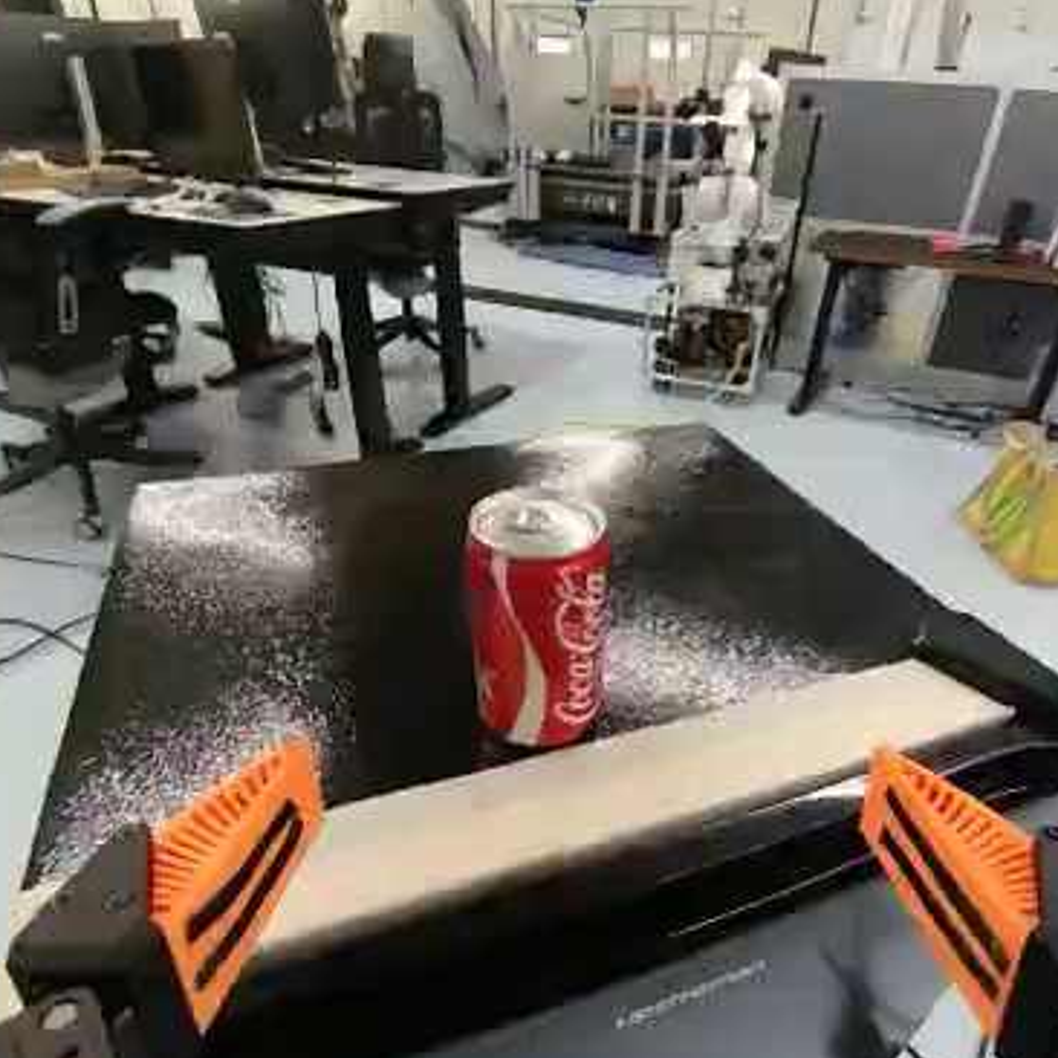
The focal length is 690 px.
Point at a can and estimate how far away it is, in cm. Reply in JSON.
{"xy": [539, 622], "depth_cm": 27.4}
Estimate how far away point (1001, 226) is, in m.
2.823
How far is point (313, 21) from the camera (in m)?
1.868
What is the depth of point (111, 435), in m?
2.108
